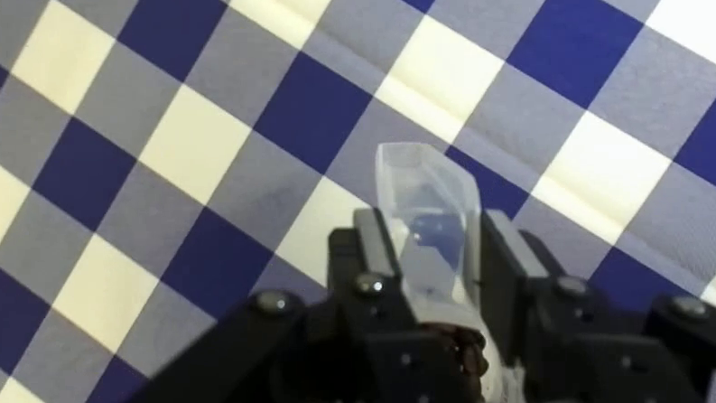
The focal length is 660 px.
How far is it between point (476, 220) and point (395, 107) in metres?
0.148

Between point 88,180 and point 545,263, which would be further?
point 88,180

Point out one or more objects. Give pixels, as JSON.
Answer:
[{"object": "clear handle", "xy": [421, 185]}]

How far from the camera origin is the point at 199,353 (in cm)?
10.4

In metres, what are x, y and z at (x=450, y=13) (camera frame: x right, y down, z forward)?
(0.042, -0.087, 0.306)

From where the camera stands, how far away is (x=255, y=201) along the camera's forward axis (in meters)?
0.318

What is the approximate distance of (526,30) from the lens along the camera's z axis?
30.3 centimetres

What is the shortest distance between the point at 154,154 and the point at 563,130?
0.194 meters

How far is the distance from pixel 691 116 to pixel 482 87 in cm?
8.8

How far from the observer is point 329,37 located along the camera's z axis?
312 millimetres

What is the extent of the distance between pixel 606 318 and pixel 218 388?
71 mm

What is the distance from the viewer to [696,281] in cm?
30.0

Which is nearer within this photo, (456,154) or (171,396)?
(171,396)

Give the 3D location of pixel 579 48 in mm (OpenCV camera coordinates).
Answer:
(98, -68, 302)

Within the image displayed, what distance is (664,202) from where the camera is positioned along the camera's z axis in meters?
0.300

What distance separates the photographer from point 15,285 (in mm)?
331

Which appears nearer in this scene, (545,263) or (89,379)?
(545,263)

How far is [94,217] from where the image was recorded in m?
0.326
